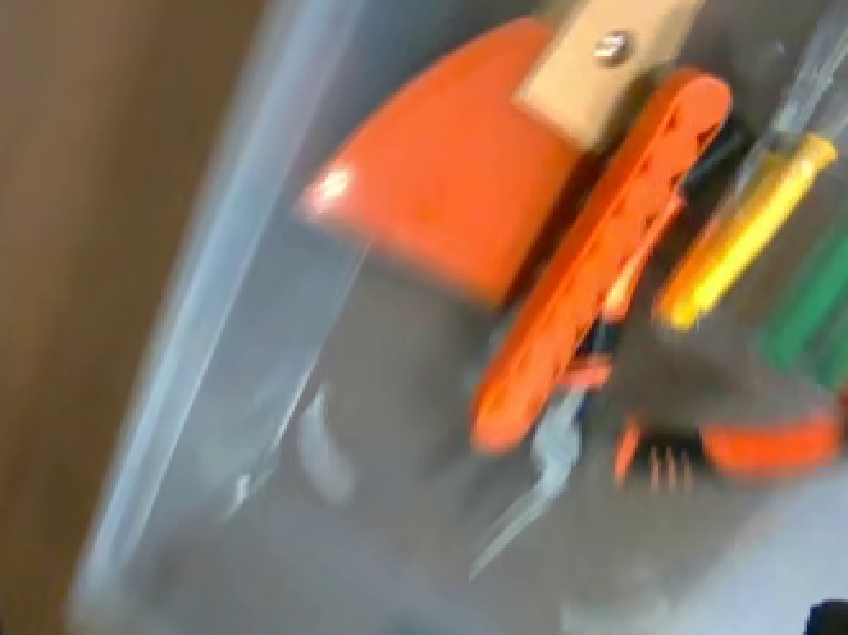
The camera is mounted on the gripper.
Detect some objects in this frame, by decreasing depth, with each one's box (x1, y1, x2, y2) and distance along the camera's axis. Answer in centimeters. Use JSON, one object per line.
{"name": "yellow handled tool", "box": [656, 133, 838, 330], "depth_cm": 25.2}
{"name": "orange utility knife", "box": [471, 69, 730, 451], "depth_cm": 24.1}

